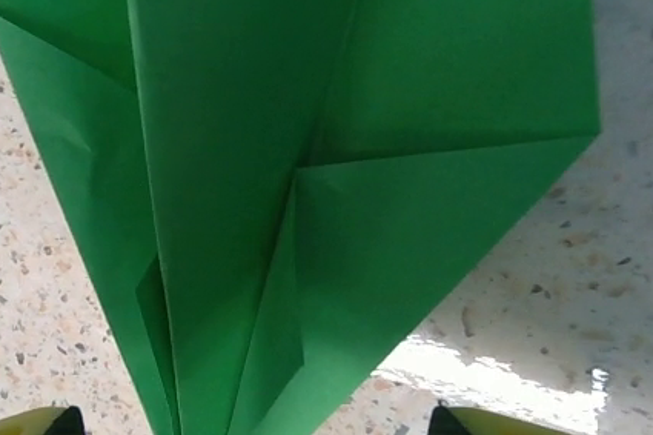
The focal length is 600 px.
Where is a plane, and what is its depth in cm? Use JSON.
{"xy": [275, 131], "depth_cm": 10.4}
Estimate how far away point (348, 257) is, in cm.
11.3
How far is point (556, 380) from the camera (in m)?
0.118
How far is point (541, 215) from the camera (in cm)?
11.3
